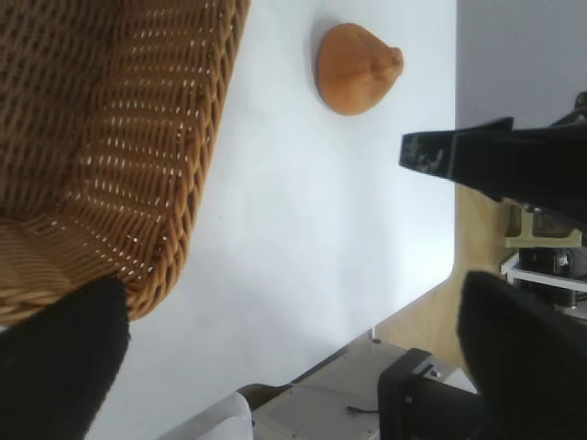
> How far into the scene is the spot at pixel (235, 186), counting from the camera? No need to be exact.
~377 mm
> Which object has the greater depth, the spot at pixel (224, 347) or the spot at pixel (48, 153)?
The spot at pixel (224, 347)
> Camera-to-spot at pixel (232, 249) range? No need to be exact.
~383 mm
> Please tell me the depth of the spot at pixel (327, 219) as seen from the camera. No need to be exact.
~488 mm
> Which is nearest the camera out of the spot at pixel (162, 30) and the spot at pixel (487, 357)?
The spot at pixel (487, 357)
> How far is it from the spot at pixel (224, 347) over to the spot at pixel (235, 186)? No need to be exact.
~133 mm
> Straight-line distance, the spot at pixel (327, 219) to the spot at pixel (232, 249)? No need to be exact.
~136 mm
